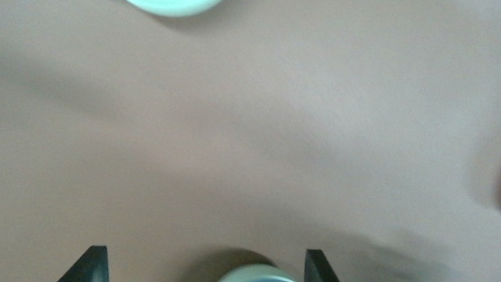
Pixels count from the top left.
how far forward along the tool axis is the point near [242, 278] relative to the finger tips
0.223 m
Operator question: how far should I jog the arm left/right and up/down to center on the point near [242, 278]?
right 0.028 m / down 0.122 m
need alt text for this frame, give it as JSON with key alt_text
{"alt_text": "Blurry wrist-camera view of a plain beige-grey surface with pale green rounded objects cut off at the top and bottom edges and two dark gripper fingertips at the bottom."}
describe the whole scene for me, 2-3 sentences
The view is mostly an empty beige-grey surface with soft shadows, slightly blurry. A mint green rounded object is cut off at the top, a similar pale one is at the bottom by the dark gripper tips, and a bit of something dark reddish shows at the right edge. Too little of each object is visible to say for sure what they are.
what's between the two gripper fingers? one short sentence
A pale green rounded object, partly cut off by the frame, is between the gripper fingers.
